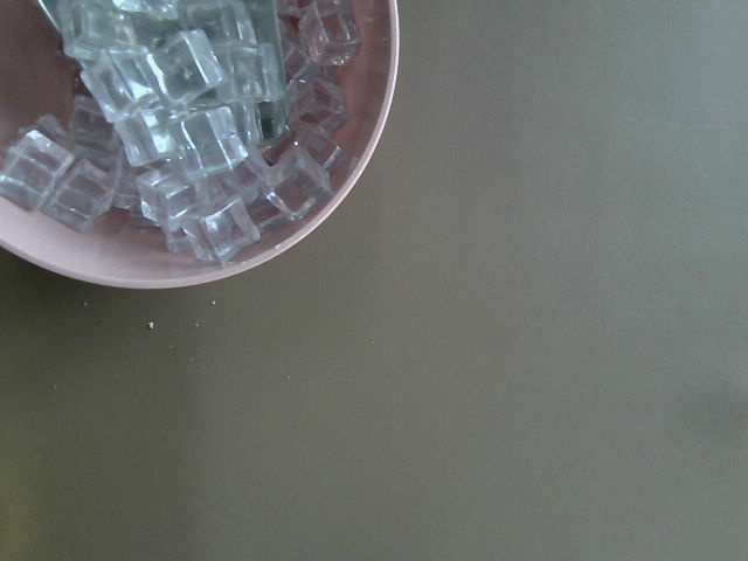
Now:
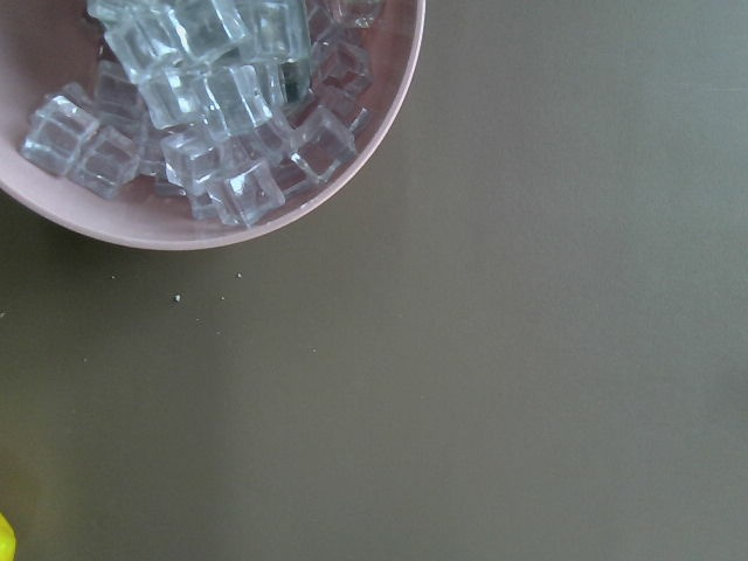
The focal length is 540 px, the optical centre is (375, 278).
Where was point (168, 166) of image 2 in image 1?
[143, 201]
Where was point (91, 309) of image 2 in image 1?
[63, 336]
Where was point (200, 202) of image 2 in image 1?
[175, 236]
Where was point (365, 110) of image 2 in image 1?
[339, 148]
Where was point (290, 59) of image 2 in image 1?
[266, 99]
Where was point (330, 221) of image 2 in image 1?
[305, 250]
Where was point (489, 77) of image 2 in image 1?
[461, 112]
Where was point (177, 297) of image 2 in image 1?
[150, 324]
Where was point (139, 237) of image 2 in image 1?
[113, 275]
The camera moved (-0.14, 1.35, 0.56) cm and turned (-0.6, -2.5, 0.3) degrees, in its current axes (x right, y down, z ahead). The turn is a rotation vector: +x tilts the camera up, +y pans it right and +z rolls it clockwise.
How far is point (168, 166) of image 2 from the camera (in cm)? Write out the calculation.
In image 1: (143, 201)
Lens distortion: small
With the camera's turn undone = (143, 201) rotated by (0.6, 2.5, -0.3) degrees = (170, 198)
Shift in y = 198 − 166 = 32 px
Pixels from centre = 198 − 278 = -80 px
Depth = (focal length × move down − pixels from centre × move ahead) ÷ shift = (540 × 1.35 − (-80) × 0.56) ÷ 32 = (729 − (-44.8)) ÷ 32 = 773.8 ÷ 32 = 24.2 cm
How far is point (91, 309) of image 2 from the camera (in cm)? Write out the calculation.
In image 1: (63, 336)
Lens distortion: small
With the camera's turn undone = (63, 336) rotated by (0.6, 2.5, -0.3) degrees = (94, 331)
Shift in y = 331 − 309 = 22 px
Pixels from centre = 331 − 278 = 53 px
Depth = (focal length × move down − pixels from centre × move ahead) ÷ shift = (540 × 1.35 − 53 × 0.56) ÷ 22 = (729 − 29.68) ÷ 22 = 699.32 ÷ 22 = 31.8 cm
